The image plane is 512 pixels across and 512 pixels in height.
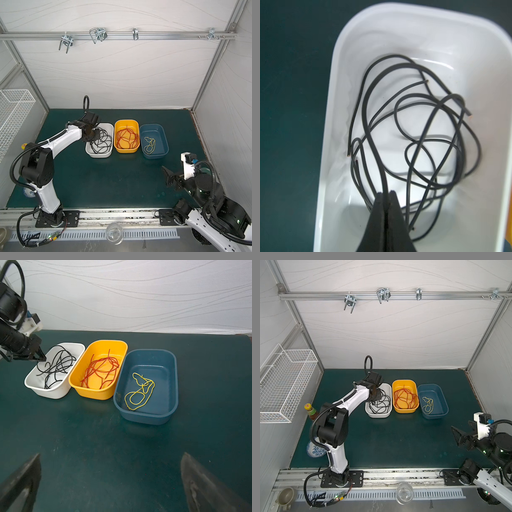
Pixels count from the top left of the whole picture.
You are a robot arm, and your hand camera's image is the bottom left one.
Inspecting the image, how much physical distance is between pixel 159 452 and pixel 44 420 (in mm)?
357

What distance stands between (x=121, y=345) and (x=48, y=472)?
1.475 ft

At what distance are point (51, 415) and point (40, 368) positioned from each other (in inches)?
8.07

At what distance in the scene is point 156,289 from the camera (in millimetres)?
573

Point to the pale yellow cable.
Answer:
(143, 386)

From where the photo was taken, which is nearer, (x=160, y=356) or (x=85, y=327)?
(x=160, y=356)

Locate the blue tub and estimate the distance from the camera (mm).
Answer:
[142, 418], 359 mm

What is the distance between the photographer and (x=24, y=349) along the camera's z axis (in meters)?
0.373

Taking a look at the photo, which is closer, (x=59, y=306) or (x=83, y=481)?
(x=83, y=481)

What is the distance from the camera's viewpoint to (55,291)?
667mm

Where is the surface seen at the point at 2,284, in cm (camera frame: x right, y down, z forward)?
(-28.9, -22.1, 29.2)

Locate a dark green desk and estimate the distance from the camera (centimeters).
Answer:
(99, 430), 40.0 centimeters

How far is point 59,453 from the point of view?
1.209 ft

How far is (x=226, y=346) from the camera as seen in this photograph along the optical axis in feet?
1.861

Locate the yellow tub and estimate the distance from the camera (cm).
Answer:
[93,392], 42.0 cm

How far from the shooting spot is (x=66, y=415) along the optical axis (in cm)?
44.0

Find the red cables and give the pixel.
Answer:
(102,367)

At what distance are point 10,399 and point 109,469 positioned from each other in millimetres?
467

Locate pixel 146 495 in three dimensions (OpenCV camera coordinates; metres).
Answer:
(0.040, 0.211, 0.305)

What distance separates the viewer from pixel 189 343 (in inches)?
23.77

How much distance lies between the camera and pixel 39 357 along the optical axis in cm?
46.0

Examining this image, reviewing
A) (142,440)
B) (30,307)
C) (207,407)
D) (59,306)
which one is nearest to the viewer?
(142,440)
